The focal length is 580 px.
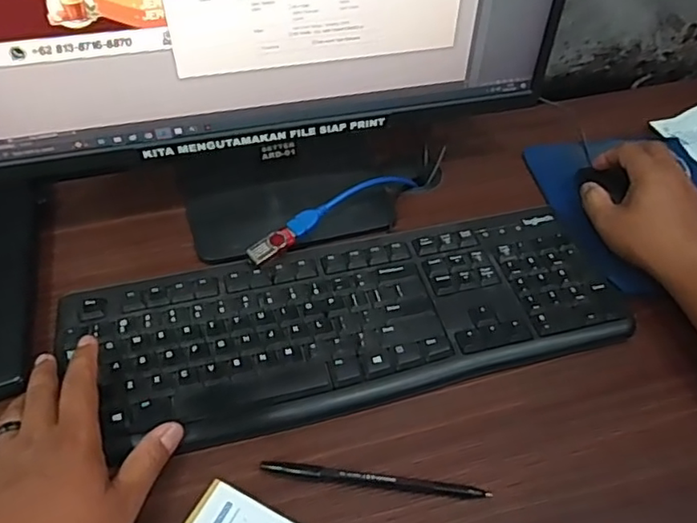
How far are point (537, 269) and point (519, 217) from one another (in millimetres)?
68

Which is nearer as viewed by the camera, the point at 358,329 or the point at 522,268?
the point at 358,329

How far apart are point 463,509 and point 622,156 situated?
343mm

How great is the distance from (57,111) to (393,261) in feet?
0.959

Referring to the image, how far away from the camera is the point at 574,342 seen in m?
0.452

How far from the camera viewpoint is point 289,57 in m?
0.472

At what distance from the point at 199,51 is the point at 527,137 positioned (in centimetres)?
37.1

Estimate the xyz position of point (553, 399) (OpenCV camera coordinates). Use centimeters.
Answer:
(15.0, 10.0, 42.4)

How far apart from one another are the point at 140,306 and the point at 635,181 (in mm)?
426

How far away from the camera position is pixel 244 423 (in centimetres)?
40.9

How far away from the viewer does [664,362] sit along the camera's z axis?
1.493ft

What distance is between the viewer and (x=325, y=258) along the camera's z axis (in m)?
0.499

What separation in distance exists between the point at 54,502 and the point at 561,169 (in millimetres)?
521

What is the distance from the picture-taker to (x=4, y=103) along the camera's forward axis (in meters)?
0.433

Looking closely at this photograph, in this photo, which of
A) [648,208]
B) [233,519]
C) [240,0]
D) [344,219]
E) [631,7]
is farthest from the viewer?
[631,7]

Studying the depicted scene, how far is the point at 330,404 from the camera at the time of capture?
0.418 m

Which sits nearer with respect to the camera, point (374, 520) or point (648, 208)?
point (374, 520)

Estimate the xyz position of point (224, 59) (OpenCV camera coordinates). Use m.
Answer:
(-0.097, -0.158, 0.456)

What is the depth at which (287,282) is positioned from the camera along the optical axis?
1.578 ft

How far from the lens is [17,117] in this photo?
443 millimetres

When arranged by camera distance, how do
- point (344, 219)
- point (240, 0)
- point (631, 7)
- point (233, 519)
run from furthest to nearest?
point (631, 7)
point (344, 219)
point (240, 0)
point (233, 519)

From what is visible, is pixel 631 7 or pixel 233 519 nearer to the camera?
pixel 233 519

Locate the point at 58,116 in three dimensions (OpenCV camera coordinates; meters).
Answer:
(-0.226, -0.113, 0.453)
